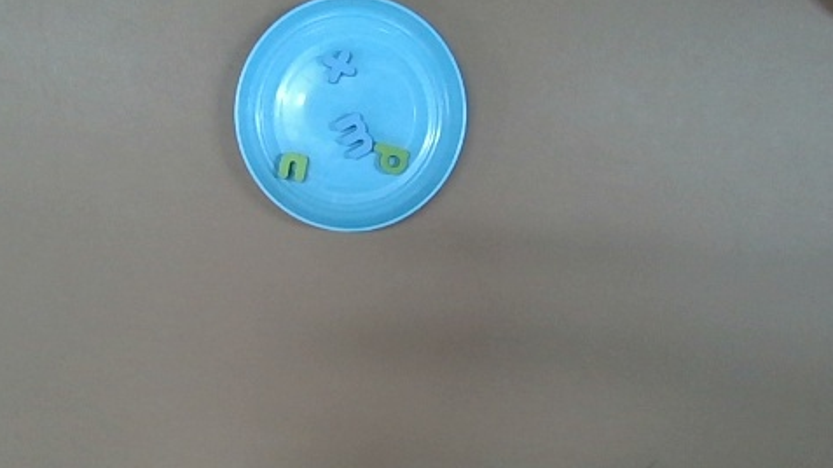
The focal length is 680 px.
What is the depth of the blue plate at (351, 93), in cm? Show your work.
Real size ≈ 19.9 cm
Edges: (234, 111), (465, 111)
Size in pixels = 465 − 234 = 231 px
Depth = focal length × real size / size in pixels = 680 × 19.9 / 231 = 58.6 cm
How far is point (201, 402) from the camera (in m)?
0.655
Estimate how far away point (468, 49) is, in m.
0.598
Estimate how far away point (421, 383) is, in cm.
66.2
